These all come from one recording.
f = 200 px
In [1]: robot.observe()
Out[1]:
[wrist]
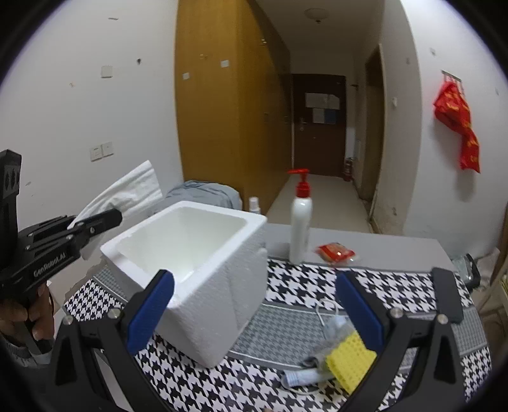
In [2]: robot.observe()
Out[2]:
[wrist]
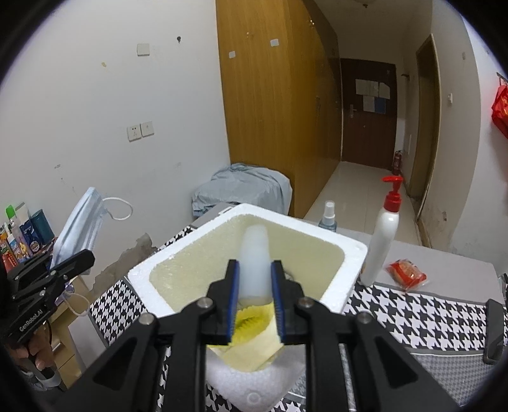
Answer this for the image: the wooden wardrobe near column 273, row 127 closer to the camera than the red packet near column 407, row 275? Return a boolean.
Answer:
false
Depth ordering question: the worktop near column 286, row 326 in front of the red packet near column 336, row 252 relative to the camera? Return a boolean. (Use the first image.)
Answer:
true
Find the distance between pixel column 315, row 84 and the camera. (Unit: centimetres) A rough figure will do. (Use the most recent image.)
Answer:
about 153 centimeters
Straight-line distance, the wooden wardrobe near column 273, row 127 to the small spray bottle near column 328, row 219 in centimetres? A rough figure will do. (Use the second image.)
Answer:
about 117 centimeters
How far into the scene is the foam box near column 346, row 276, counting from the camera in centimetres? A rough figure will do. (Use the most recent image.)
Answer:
about 14 centimeters
